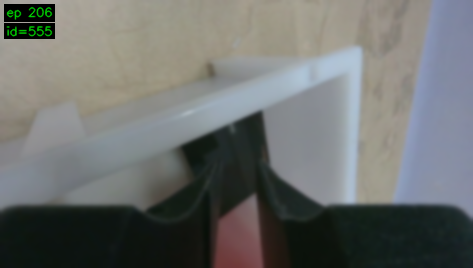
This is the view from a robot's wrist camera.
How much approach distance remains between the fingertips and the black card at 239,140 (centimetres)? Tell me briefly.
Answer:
Close to 2.6 centimetres.
